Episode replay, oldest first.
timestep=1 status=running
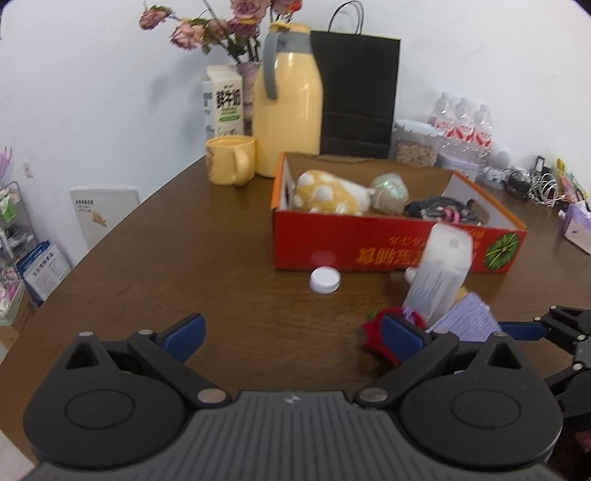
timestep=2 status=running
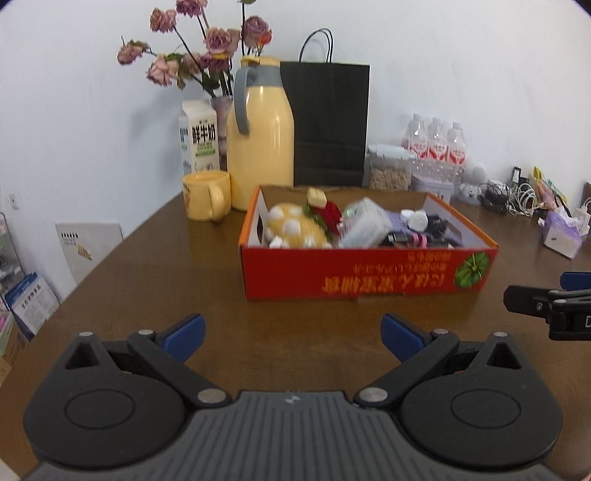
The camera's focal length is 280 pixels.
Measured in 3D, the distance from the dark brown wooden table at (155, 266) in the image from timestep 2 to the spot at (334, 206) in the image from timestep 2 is 0.264 m.
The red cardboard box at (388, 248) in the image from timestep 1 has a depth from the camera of 0.273 m.
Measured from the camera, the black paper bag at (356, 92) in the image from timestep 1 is 0.540 m away.
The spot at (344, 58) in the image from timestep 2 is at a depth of 0.597 m.
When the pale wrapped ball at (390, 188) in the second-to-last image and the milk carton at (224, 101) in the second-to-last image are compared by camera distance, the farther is the milk carton.
